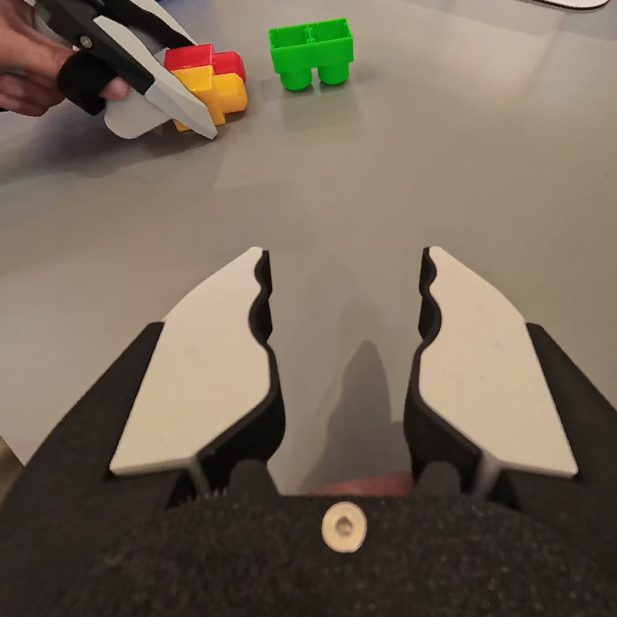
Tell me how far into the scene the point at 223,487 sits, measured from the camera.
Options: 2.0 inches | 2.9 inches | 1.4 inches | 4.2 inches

2.9 inches

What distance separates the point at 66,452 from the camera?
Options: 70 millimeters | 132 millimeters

70 millimeters

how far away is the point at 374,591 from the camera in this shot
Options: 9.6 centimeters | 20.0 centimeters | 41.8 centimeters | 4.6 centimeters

4.6 centimeters

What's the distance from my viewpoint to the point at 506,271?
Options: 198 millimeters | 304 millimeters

198 millimeters

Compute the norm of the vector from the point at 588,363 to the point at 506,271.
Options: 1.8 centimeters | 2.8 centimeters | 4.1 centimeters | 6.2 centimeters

6.2 centimeters

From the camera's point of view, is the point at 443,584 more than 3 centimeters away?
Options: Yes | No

Yes

